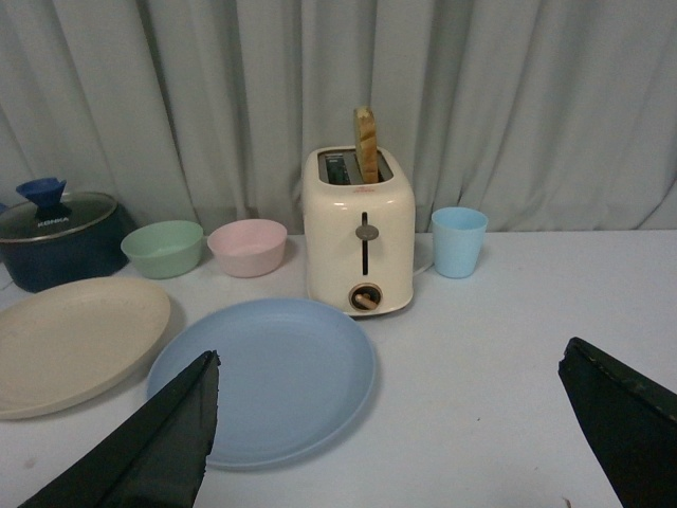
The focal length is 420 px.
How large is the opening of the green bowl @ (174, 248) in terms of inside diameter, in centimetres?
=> approximately 11 cm
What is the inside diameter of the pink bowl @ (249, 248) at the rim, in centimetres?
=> approximately 11 cm
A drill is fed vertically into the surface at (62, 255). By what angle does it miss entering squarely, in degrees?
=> approximately 85°
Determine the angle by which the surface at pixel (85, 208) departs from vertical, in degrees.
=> approximately 85°
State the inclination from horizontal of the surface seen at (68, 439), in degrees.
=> approximately 0°
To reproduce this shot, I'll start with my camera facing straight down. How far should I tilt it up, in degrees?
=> approximately 60°
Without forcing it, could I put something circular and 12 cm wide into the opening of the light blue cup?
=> no
